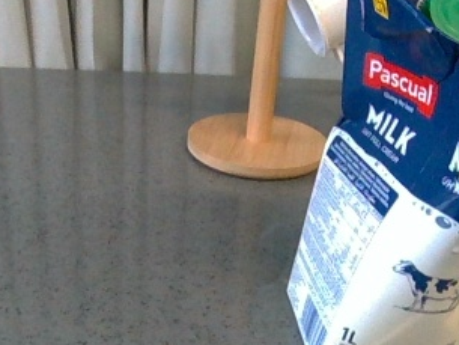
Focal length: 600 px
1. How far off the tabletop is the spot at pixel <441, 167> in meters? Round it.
0.12 m
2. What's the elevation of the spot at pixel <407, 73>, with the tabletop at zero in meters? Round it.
0.15 m
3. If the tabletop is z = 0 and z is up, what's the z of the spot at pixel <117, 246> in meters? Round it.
0.00 m
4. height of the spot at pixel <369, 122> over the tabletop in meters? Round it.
0.12 m
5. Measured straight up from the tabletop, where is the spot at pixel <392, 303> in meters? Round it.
0.06 m
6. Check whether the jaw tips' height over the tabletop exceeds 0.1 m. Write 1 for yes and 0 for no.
1
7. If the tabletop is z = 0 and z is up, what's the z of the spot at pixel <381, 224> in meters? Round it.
0.09 m
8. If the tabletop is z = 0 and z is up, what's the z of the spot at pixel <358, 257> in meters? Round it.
0.07 m
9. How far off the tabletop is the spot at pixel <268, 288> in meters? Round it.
0.00 m
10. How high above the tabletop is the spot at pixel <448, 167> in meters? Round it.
0.12 m
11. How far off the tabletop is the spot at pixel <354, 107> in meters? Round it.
0.12 m
